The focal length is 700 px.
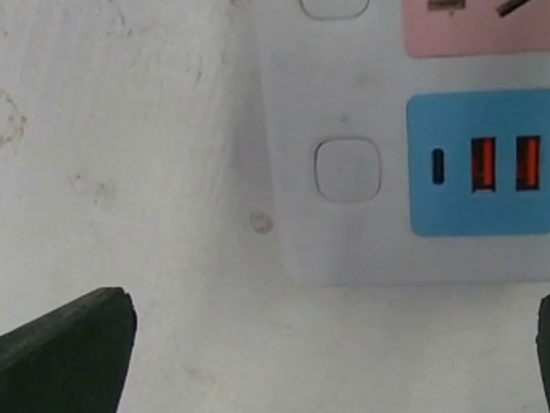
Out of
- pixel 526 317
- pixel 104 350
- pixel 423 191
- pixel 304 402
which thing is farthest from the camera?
pixel 304 402

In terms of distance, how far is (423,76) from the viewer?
0.150m

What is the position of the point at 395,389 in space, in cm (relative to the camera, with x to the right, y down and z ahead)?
(3.8, 5.7, 21.4)

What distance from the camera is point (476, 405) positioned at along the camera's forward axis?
21.1 cm

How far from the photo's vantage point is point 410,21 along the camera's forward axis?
0.147m

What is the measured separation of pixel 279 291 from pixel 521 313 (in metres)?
0.072

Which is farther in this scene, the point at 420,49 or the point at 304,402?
the point at 304,402

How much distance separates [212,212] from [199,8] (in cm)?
5.7

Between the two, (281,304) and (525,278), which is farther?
(281,304)

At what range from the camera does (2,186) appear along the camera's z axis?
217 millimetres

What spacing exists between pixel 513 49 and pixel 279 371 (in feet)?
0.410

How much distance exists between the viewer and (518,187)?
154 mm

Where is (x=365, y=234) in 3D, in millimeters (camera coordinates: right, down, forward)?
(22, 7, 166)

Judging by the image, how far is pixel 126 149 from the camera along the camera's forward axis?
0.205 metres

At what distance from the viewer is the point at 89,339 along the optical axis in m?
0.129

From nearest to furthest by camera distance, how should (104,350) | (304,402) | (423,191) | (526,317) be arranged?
(104,350), (423,191), (526,317), (304,402)

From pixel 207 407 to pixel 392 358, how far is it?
0.064m

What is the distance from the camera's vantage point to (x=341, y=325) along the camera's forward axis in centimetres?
21.0

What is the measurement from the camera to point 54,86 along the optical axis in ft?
0.665

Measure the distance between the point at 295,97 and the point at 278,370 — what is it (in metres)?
0.098

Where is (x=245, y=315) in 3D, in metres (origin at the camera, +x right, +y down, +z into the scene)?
(-0.008, 0.033, 0.216)

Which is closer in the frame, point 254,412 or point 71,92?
point 71,92

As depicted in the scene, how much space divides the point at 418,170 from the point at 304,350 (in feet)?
0.271
